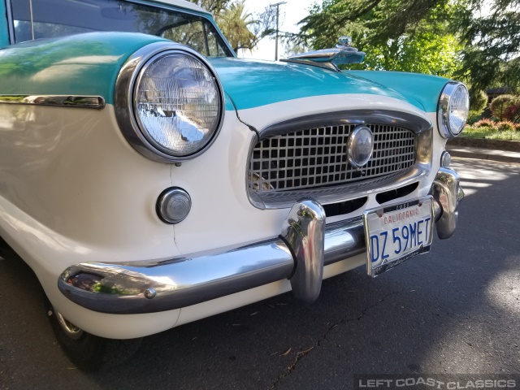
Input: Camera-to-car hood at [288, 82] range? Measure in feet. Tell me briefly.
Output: Roughly 5 ft.
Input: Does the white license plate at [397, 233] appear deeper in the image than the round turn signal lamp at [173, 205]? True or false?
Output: True
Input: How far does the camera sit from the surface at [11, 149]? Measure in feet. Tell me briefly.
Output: Depth: 5 ft.
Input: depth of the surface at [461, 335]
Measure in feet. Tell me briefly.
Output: 6 ft or so.
